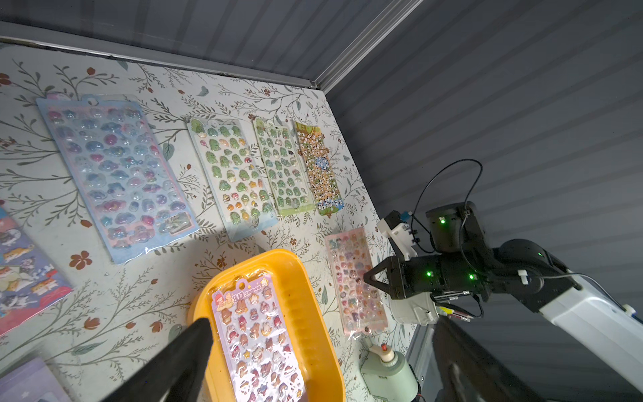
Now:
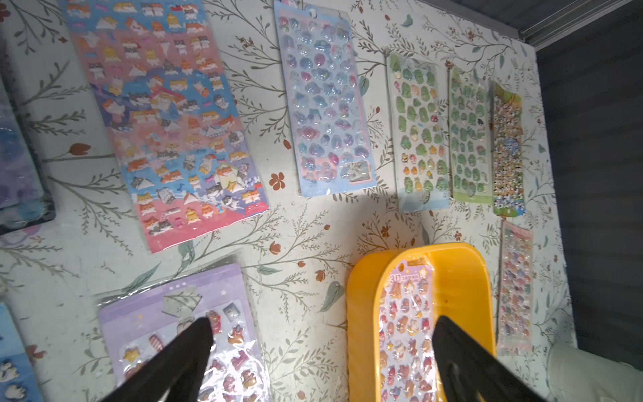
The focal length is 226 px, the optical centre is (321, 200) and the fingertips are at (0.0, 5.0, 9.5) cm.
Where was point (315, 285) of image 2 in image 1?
[152, 338]
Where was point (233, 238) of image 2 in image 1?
[29, 335]
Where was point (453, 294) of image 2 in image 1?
[291, 287]
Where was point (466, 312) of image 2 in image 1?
[302, 298]
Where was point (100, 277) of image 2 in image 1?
out of view
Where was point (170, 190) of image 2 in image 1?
out of view
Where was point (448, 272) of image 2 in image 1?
[282, 273]
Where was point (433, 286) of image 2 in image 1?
[276, 288]
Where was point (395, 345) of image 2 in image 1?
[252, 351]
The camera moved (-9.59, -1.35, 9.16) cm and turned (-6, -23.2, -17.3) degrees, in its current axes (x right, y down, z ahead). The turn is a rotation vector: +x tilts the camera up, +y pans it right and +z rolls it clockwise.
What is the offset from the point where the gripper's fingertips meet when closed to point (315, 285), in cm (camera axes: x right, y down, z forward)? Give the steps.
Match in image 1: (152, 338)
Lens distortion: small
Without the rotation = (152, 338) rotated by (6, 23.2, 17.3) degrees = (248, 254)
Shift in x = 248 - 315 = -67 px
Pixels from centre = 248 - 321 = -73 px
Depth = (focal length · move right - pixels from centre · move ahead) / shift = (226 · (-9.59) - (-73) · 9.16) / (-67) = (-2167.34 - (-668.68)) / (-67) = -1498.66 / (-67) = 22.4 cm
Right of the camera ≈ -0.6 cm
Down from the camera ≈ 7.9 cm
From the fingertips = (right, down, depth) - fingertips = (-0.6, 7.9, 22.4) - (0.0, 5.0, 9.5) = (-0.6, 2.9, 12.9) cm
Would the fingertips close on that exact spot? no
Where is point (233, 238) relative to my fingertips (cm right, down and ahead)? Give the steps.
Match in image 1: (29, 335)
Lens distortion: small
Without the rotation = (29, 335) rotated by (6, 23.2, 17.3) degrees = (186, 219)
Shift in x = 186 - 233 = -47 px
Pixels from centre = 186 - 321 = -135 px
Depth = (focal length · move right - pixels from centre · move ahead) / shift = (226 · (-9.59) - (-135) · 9.16) / (-47) = (-2167.34 - (-1236.6)) / (-47) = -930.74 / (-47) = 19.8 cm
Right of the camera ≈ -7.7 cm
Down from the camera ≈ 3.1 cm
From the fingertips = (right, down, depth) - fingertips = (-7.7, 3.1, 19.8) - (0.0, 5.0, 9.5) = (-7.7, -1.9, 10.3) cm
Would the fingertips close on that exact spot? no
